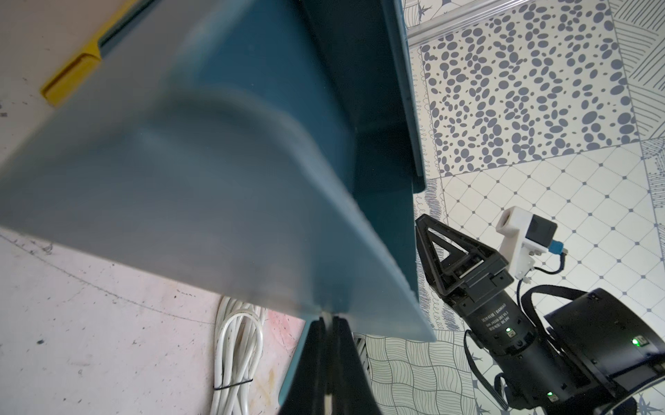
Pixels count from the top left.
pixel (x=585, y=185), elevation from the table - 51 centimetres.
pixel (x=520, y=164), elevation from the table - 42 centimetres.
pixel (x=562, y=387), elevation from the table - 32 centimetres.
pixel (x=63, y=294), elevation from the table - 0 centimetres.
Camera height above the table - 23 centimetres.
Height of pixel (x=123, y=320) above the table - 0 centimetres.
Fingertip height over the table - 18 centimetres.
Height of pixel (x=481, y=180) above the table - 34 centimetres.
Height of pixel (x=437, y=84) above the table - 28 centimetres.
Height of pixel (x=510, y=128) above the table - 41 centimetres.
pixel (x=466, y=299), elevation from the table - 25 centimetres.
